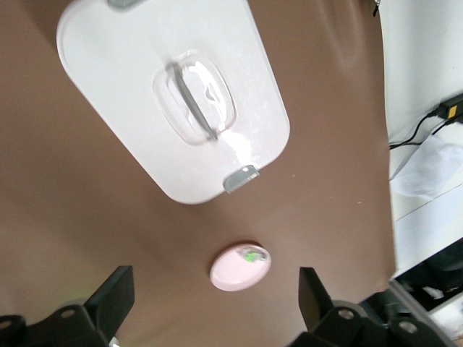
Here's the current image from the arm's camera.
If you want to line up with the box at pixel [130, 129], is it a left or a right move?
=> left
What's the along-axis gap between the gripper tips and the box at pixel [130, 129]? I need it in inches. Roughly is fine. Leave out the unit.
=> 9
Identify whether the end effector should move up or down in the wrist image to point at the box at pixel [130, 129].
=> up
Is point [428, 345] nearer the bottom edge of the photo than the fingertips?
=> yes
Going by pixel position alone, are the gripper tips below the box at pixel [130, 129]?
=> yes
